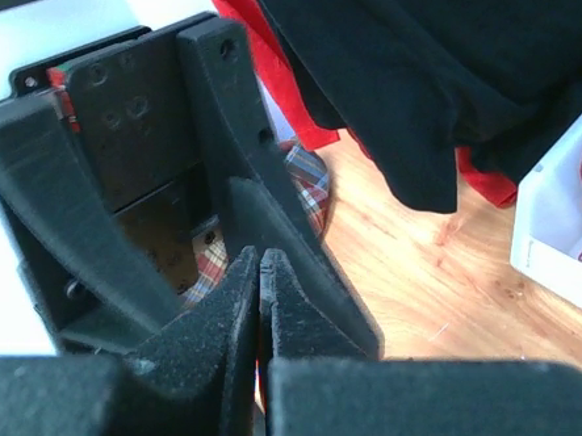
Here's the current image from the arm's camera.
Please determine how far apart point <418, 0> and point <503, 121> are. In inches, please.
4.8
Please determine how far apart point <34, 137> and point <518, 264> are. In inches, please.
13.9
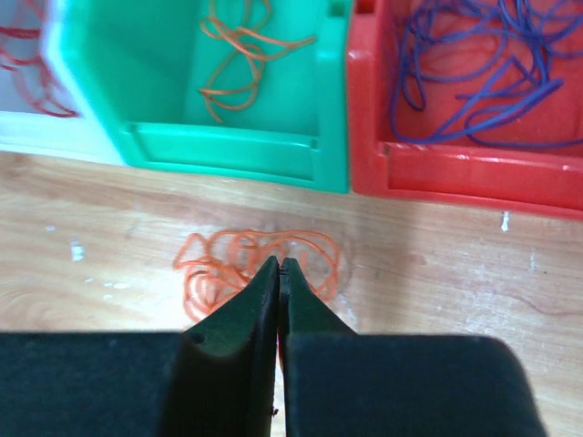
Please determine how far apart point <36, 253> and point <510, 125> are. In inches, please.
11.7
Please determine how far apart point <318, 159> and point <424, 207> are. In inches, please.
2.5
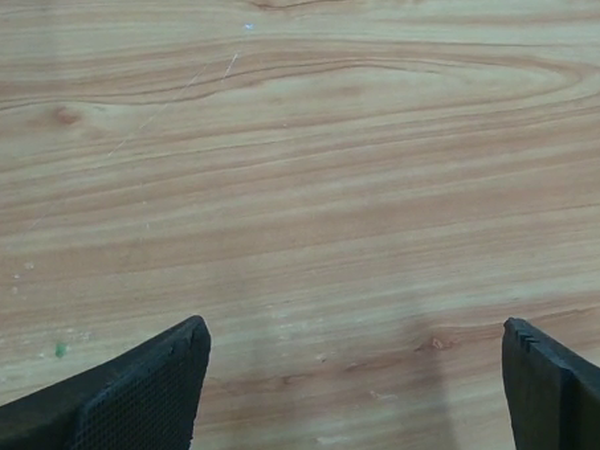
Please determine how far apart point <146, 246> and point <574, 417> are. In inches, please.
6.1
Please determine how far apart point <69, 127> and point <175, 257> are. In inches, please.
2.6
